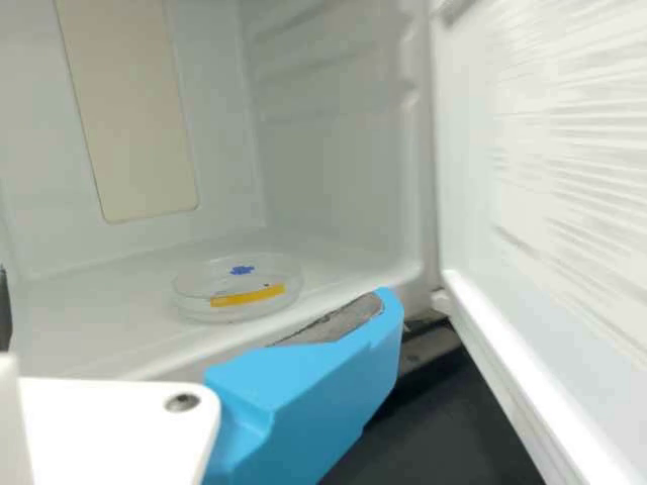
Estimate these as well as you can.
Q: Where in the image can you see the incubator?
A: x=334, y=152
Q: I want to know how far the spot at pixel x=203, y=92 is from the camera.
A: 532 mm
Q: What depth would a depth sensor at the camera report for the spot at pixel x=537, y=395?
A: 181 mm
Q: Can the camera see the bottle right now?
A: no
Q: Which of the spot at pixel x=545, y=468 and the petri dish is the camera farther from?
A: the petri dish
